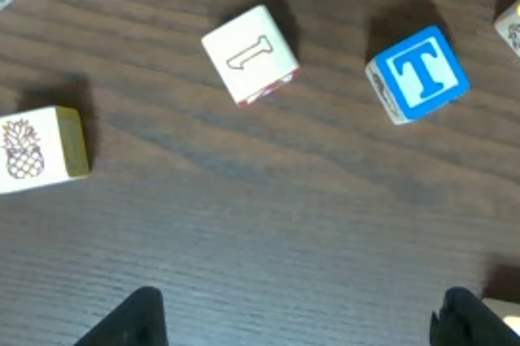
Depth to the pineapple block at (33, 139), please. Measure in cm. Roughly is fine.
25 centimetres
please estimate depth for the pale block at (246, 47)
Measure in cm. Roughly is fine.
25 centimetres
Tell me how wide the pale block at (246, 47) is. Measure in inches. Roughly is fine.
1 inch
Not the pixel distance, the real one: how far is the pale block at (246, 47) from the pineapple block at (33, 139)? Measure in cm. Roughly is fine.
9 centimetres
